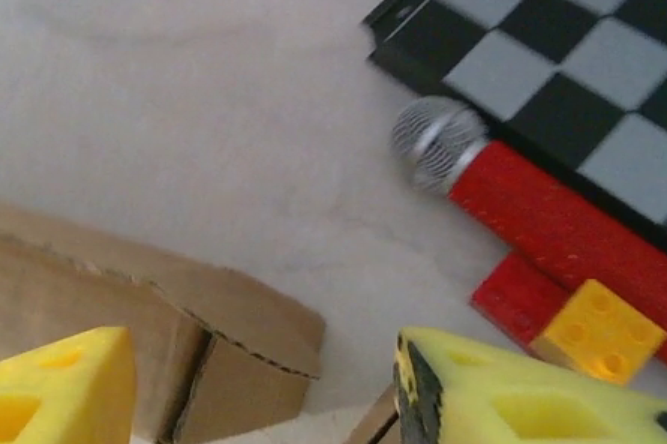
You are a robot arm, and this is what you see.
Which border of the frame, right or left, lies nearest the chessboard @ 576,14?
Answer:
Right
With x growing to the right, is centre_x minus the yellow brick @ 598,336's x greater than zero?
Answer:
No
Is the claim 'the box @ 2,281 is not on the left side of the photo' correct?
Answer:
No
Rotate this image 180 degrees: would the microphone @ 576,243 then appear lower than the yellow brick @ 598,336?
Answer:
Yes
